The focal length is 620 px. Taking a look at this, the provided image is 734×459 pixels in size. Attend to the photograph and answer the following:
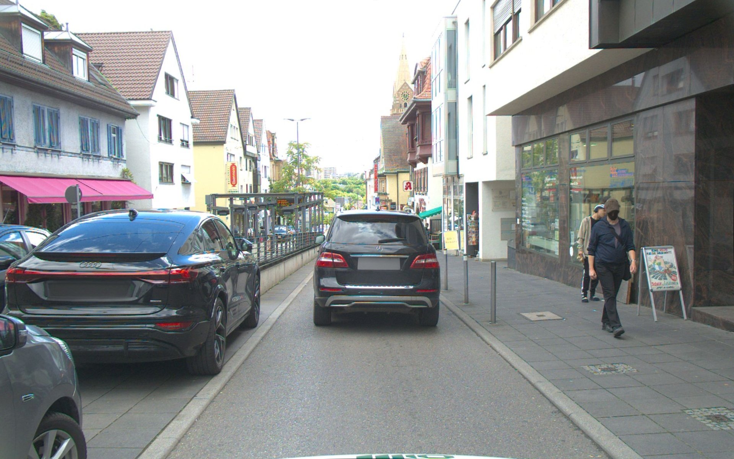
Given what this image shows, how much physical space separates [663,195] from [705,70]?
2088 millimetres

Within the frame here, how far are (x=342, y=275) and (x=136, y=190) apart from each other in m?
25.4

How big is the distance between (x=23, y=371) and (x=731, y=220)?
29.4 ft

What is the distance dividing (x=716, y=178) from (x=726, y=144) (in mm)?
482

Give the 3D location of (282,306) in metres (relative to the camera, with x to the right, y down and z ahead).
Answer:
(-1.69, 1.43, 11.50)

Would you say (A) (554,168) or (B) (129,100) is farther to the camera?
(B) (129,100)

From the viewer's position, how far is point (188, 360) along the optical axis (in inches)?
227

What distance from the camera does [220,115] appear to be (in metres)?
57.8

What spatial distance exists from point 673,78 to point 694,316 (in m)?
3.34

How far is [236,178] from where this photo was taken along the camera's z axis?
184 ft

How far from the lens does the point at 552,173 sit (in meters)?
17.9

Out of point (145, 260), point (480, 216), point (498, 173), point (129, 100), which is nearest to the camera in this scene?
point (145, 260)

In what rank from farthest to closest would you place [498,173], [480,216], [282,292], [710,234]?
[480,216]
[498,173]
[282,292]
[710,234]

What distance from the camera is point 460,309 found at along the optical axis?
11.2 m

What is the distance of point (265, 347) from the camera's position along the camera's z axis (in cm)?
780

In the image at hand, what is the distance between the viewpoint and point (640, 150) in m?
10.4

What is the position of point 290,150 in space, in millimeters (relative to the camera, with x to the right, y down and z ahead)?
(-5666, -4876, 42228)

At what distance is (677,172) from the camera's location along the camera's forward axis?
361 inches

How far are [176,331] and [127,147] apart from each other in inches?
1284

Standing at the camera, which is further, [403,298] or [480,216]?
[480,216]

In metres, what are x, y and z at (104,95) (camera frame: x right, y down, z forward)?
(-12.72, -5.89, 29.23)

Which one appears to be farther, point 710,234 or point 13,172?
point 13,172

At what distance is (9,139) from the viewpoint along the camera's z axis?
21546 millimetres
